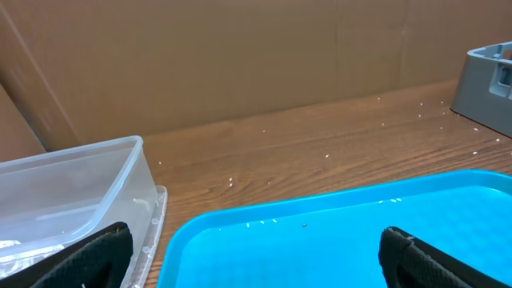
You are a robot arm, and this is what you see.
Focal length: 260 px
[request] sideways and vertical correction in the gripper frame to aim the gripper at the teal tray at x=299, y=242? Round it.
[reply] right 2 inches / down 6 inches
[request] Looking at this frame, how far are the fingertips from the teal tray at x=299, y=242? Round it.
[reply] 8 inches
